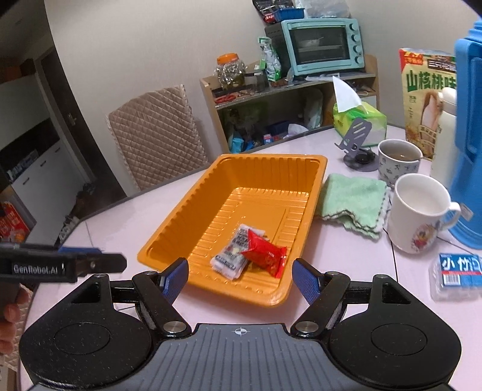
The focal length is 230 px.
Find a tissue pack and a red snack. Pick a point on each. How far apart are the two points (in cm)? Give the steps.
Tissue pack: pixel (342, 120), depth ≈ 48.1 cm
Red snack: pixel (261, 253), depth ≈ 27.8 cm
Offset across the image ≈ 35.0 cm
Depth offset = 48.1 - 27.8 = 20.3 cm
Distance = √(offset across the image² + depth offset²) = √(35.0² + 20.3²) = 40.5 cm
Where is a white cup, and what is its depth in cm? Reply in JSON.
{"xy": [392, 167], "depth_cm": 31.1}
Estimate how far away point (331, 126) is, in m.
0.602
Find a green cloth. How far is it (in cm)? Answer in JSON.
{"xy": [357, 202], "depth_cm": 31.2}
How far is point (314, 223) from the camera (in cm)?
34.4
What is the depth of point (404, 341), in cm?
4.1
